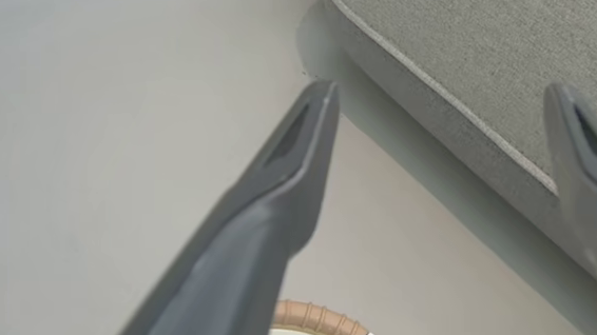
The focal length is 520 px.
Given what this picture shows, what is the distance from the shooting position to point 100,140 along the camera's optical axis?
44.5cm

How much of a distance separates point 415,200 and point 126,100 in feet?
0.853

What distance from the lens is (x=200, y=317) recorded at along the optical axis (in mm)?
68

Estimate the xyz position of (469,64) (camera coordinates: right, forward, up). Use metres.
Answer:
(0.121, 0.349, 0.072)

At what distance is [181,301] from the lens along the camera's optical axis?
0.227 ft

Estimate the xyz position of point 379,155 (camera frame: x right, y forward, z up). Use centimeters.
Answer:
(7.5, 48.6, 1.1)

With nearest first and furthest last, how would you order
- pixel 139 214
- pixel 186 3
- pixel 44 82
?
pixel 139 214, pixel 44 82, pixel 186 3

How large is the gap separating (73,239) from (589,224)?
37.8cm

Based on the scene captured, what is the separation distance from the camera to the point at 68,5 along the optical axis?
51.4 centimetres

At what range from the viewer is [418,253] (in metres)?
0.438

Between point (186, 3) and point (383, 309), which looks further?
point (186, 3)

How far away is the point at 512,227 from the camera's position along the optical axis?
1.537 feet

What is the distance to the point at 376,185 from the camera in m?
0.467

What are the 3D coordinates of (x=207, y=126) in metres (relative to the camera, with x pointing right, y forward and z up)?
(-0.075, 0.468, 0.036)

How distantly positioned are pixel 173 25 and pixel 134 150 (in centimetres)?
14.7

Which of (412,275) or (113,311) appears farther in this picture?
(412,275)

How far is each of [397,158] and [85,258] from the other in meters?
0.255

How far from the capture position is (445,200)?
0.472 m

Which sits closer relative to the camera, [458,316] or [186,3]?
[458,316]

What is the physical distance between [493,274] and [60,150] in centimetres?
35.6

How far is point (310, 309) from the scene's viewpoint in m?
0.245

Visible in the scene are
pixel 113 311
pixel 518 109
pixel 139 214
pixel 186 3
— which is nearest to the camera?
pixel 518 109

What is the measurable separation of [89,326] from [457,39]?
0.300m
